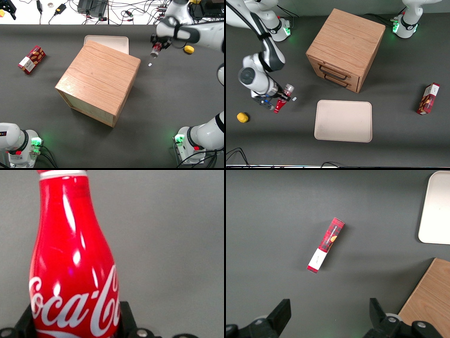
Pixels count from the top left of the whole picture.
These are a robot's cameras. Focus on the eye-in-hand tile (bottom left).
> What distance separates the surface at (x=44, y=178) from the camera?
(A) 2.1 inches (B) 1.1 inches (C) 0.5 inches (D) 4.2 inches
(D)
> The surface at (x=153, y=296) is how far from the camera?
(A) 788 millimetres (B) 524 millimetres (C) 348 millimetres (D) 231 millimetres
(C)
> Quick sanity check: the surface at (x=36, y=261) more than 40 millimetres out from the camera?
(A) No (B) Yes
(B)
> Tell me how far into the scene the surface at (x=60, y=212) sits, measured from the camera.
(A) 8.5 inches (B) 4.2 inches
(B)
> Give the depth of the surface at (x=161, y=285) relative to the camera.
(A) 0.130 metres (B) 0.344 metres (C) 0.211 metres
(B)
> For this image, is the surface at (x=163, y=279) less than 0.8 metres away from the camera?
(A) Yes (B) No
(A)
